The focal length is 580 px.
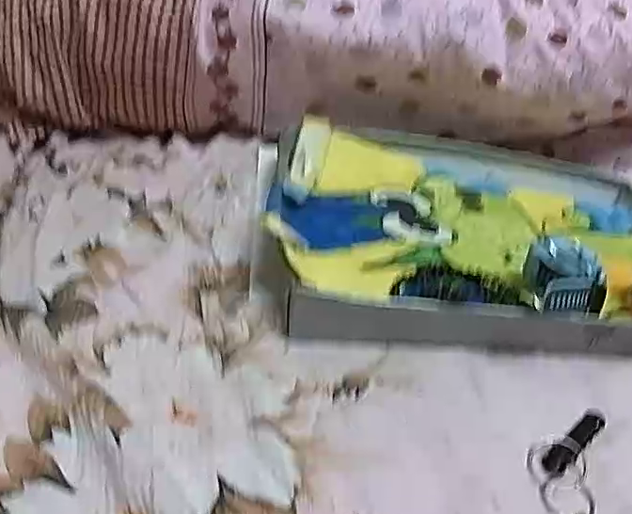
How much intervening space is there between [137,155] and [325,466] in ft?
1.197

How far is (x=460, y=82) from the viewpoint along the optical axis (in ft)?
1.581

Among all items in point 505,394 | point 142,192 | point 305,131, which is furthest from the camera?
point 305,131

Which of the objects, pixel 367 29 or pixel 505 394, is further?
pixel 367 29

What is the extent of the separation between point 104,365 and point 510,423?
0.205 metres

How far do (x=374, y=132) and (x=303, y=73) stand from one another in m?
0.081

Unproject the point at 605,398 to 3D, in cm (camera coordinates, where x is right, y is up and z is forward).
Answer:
(16.4, -7.4, 29.0)

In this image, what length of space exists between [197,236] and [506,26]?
0.320 metres

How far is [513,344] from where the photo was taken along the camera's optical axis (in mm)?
315

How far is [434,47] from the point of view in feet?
1.512

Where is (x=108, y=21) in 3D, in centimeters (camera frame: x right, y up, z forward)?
(-17.8, 21.4, 45.5)

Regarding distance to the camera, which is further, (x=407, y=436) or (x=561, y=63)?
(x=561, y=63)

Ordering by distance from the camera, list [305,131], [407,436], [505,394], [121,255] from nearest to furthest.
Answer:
[407,436] → [505,394] → [121,255] → [305,131]

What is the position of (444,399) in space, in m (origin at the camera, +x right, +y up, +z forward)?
(0.064, -0.070, 0.275)

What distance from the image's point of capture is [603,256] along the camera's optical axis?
1.462 ft

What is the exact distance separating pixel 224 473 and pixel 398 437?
3.19 inches

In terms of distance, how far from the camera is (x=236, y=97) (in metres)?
0.495

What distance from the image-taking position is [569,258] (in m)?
0.347

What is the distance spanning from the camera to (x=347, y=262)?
0.381 metres

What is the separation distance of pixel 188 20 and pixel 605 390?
16.48 inches

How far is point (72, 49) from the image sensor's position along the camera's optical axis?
0.469 metres

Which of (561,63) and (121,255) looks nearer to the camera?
(121,255)

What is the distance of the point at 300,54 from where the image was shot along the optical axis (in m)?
0.462
